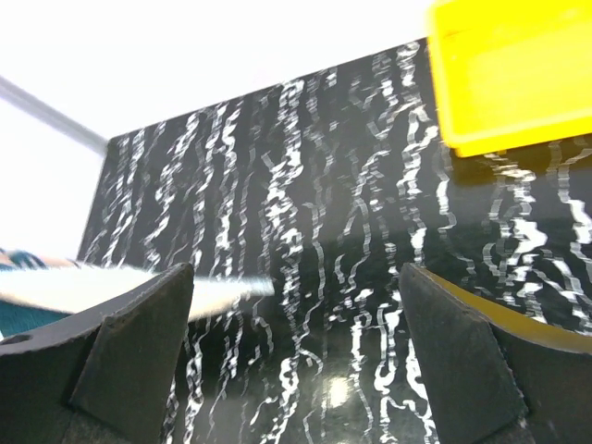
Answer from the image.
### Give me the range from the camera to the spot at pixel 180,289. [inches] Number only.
5.3

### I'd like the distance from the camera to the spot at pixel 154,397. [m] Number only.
0.110

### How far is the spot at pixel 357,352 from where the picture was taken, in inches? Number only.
18.0

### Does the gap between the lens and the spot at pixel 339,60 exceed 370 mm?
Yes

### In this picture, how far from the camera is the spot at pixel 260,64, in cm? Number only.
65.9

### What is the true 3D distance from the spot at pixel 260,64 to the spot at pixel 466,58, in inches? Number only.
13.7

